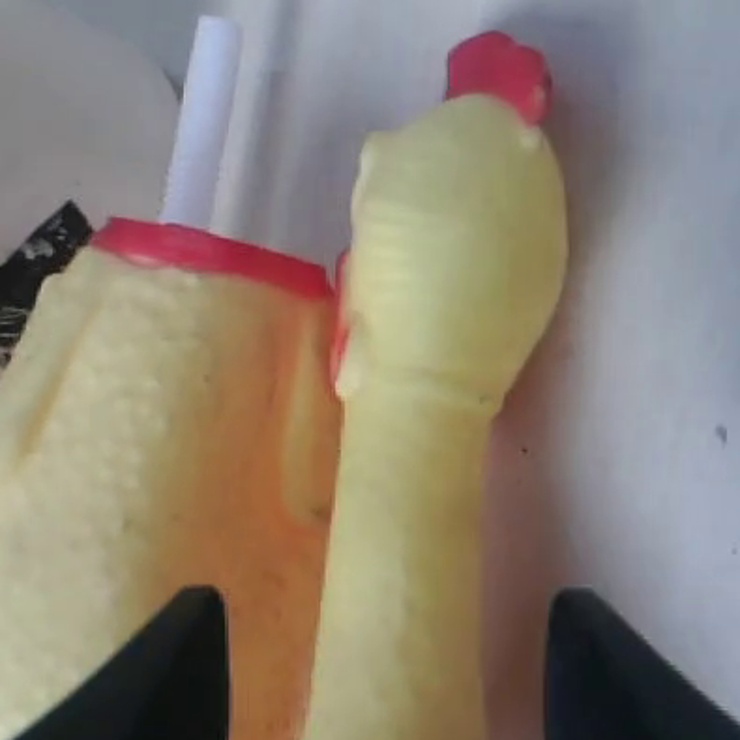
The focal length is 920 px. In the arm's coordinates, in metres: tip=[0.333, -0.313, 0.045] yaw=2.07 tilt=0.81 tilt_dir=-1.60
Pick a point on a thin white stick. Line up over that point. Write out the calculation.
Thin white stick: pixel (208, 88)
Where the gripper would land: (626, 590)
Offset right in the image ≈ -0.101 m
Offset up in the image ≈ 0.111 m
Image right, in the arm's axes = (cos(yaw), sin(yaw)) = (cos(2.07), sin(2.07)) = (-0.479, 0.878)
Image up, in the arm's axes = (-sin(yaw), cos(yaw)) = (-0.878, -0.479)
Move = offset right · image right + offset up · image up = -0.101 · (-0.479, 0.878) + 0.111 · (-0.878, -0.479) = (-0.049, -0.142) m
Target = tip + move = (0.333, -0.313) + (-0.049, -0.142) = (0.284, -0.455) m
Length of the move = √((-0.049)² + (-0.142)²) = 0.150 m
Already lined up (within 0.02 m)? 0.150 ≥ 0.02, so no
